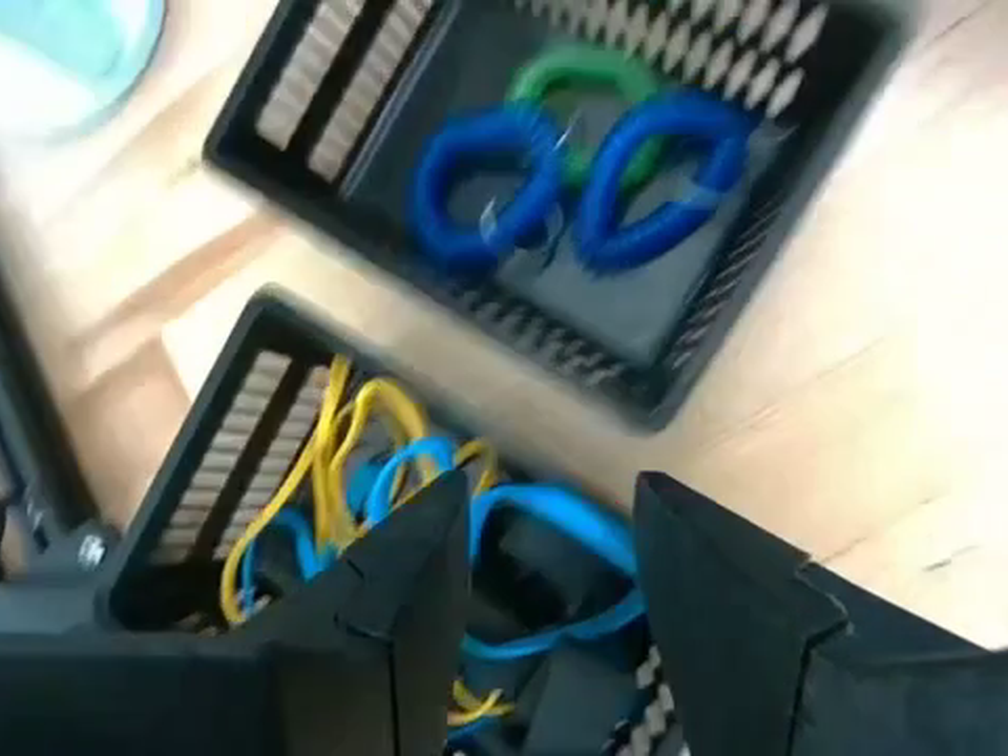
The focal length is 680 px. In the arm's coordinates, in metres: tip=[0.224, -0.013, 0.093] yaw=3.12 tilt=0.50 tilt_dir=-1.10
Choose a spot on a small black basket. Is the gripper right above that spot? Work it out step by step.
Small black basket: at (366, 66)
Spot straight below the gripper: (590, 483)
Gap right in the image ≈ -0.076 m
Gap up in the image ≈ 0.134 m
Image right, in the arm's axes = (cos(yaw), sin(yaw)) = (cos(3.12), sin(3.12)) = (-1.000, 0.022)
Image up, in the arm's axes = (-sin(yaw), cos(yaw)) = (-0.022, -1.000)
Move = gap right * image right + gap up * image up = -0.076 * (-1.000, 0.022) + 0.134 * (-0.022, -1.000) = (0.073, -0.136) m
Goal = tip + move = (0.224, -0.013) + (0.073, -0.136) = (0.297, -0.149) m
Distance to move = sqrt(0.073^2 + (-0.136)^2) = 0.154 m
Lined up (within 0.02 m)? 0.154 >= 0.02, so no
